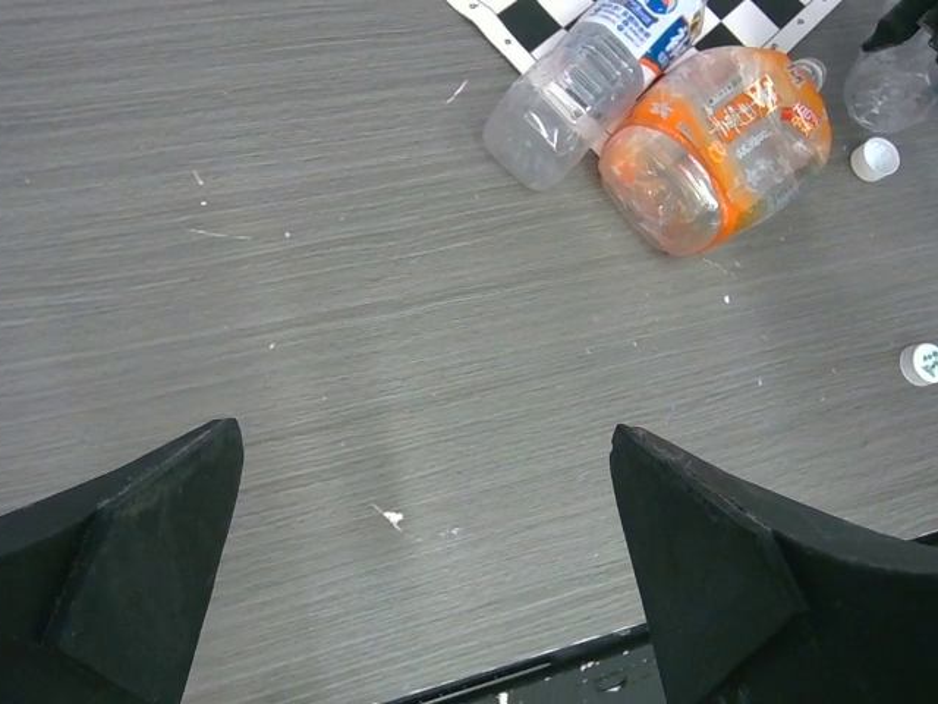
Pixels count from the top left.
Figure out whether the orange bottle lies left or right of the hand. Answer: Right, as far as I can tell.
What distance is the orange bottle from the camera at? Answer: Roughly 398 mm from the viewpoint.
